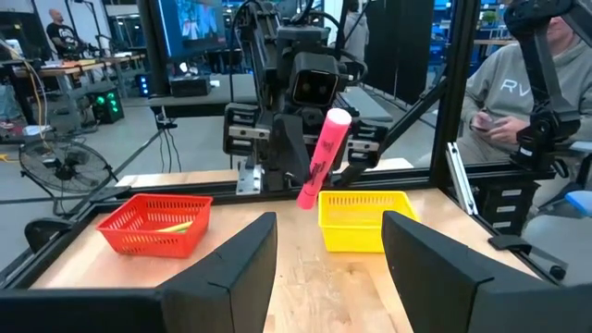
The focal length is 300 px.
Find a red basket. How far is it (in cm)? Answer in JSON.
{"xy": [153, 212], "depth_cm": 55.7}
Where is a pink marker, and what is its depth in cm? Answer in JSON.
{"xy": [338, 120], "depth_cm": 22.1}
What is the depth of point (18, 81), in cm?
329.8
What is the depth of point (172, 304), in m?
0.038
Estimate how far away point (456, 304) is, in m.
0.063
